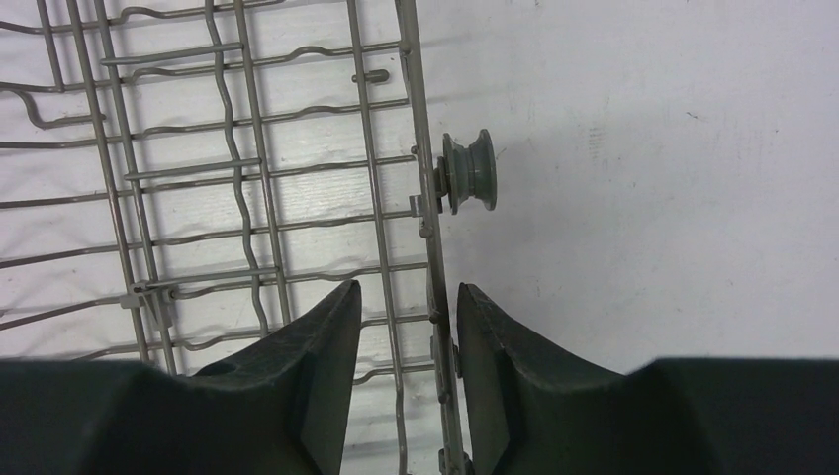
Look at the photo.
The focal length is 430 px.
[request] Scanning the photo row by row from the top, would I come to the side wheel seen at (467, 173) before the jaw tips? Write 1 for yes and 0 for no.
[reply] 1.
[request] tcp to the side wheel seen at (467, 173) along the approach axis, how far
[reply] 0.027 m.
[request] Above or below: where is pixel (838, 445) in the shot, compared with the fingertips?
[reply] Below.
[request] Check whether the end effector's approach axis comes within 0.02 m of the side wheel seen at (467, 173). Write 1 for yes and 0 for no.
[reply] 0
